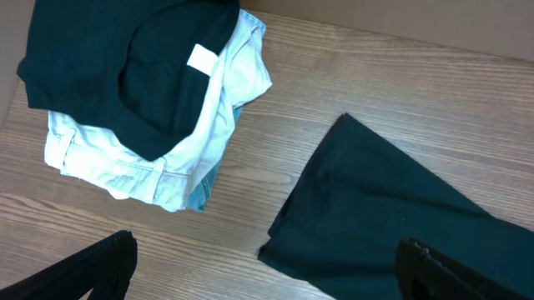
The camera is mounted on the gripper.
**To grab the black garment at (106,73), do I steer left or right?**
Left

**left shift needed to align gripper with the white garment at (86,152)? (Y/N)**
Y

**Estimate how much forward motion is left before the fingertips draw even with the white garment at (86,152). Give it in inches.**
9.2 inches

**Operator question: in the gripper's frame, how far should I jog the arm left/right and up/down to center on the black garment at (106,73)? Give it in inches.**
Left 6.6 inches, up 0.8 inches

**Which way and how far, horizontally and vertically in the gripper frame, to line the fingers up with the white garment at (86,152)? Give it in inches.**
Left 9.1 inches, down 3.2 inches

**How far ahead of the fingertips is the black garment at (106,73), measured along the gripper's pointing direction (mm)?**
215 millimetres

